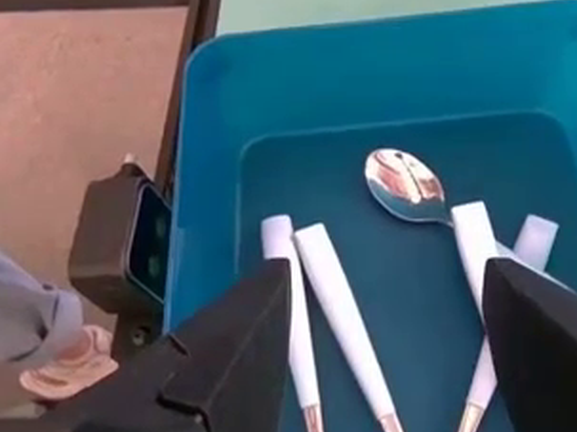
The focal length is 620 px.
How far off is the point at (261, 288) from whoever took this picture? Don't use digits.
Nine centimetres.
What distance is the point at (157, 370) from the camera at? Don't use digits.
Seven centimetres.
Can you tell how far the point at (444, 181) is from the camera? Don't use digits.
Thirty centimetres.
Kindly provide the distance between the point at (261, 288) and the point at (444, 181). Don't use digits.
Twenty-two centimetres.
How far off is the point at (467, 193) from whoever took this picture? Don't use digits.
Twenty-nine centimetres.
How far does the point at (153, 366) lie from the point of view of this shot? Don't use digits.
Seven centimetres.
